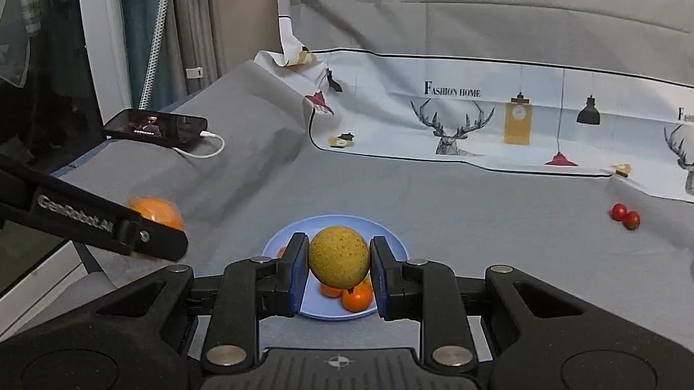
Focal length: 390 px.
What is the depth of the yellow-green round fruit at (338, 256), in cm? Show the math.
Actual size ≈ 2.2 cm
Edges: (338, 225), (338, 288)
Apparent size = 288 - 225 = 63 px
Depth = focal length · actual size / apparent size = 390 · 2.2 / 63 = 13.6 cm
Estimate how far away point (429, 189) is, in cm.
68.0
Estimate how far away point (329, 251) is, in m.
0.125
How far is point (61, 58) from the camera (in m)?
1.065
